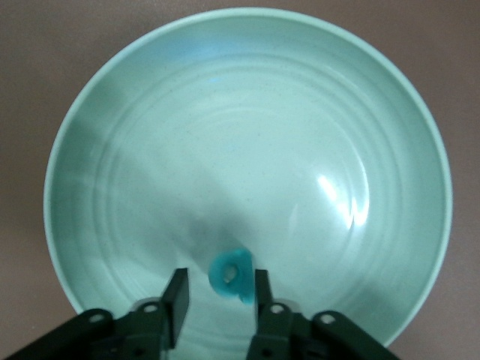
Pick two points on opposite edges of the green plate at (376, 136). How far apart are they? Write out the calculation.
Physical span ≈ 19.0 cm
Opposite edges: (45, 184), (451, 184)
Span in the image = 451 − 45 = 406 px
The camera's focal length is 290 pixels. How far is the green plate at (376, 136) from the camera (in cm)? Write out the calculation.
Depth = focal length × physical span / span in the image = 290 × 19.0 / 406 = 13.6 cm
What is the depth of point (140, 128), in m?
0.148
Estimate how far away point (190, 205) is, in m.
0.159
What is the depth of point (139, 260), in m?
0.164
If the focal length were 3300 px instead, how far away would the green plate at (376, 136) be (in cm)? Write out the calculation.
Depth = focal length × physical span / span in the image = 3300 × 19.0 / 406 = 154.4 cm
